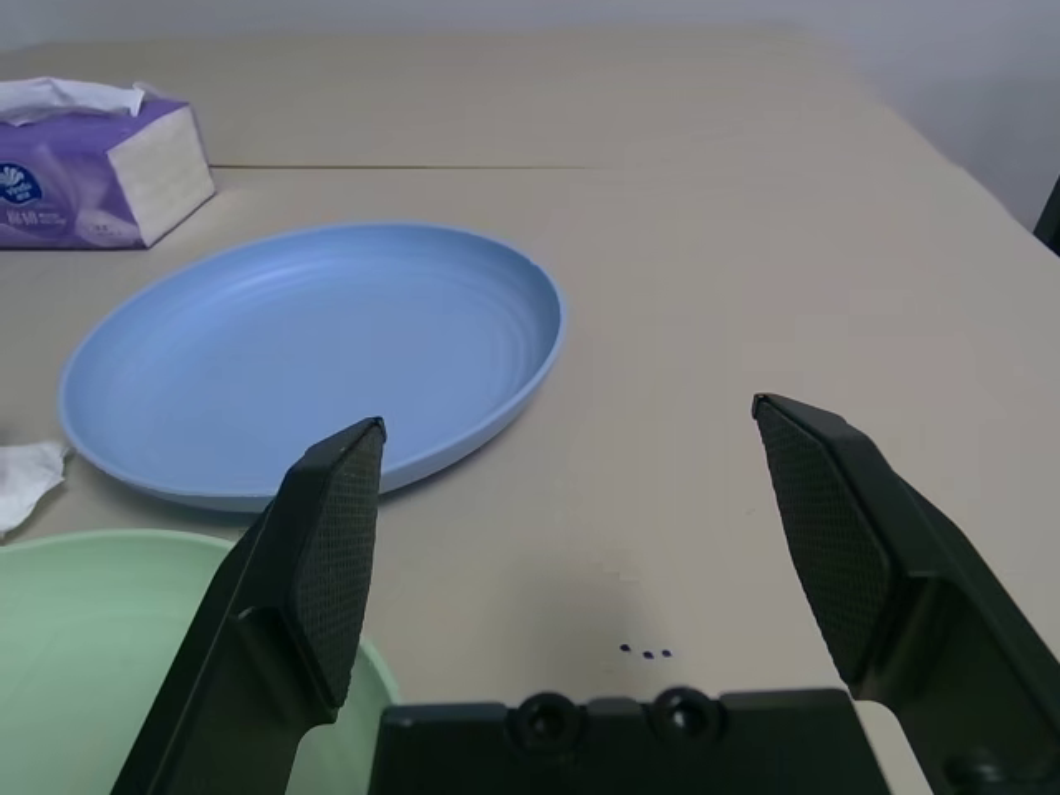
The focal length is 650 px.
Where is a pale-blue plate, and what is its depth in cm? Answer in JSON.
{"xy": [289, 338], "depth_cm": 30.2}
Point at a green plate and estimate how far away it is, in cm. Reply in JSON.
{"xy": [96, 605], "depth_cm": 19.7}
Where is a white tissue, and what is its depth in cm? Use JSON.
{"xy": [30, 467], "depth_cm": 24.4}
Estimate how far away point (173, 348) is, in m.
0.291
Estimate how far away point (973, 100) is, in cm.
84.7
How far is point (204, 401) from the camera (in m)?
0.270
